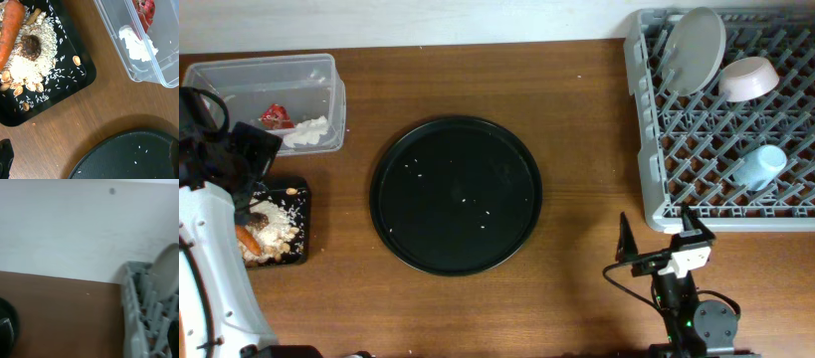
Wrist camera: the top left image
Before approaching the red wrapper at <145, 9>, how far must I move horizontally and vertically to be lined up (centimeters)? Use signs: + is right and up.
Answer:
[+10.9, +7.6]
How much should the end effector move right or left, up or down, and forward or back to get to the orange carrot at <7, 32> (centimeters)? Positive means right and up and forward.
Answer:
[-13.8, +4.1, +20.4]
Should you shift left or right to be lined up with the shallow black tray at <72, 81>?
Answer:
left
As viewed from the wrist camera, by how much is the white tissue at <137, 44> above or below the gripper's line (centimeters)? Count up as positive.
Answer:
+1.0
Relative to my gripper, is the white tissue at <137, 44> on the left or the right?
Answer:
right
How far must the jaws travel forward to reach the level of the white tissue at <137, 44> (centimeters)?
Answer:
26.8
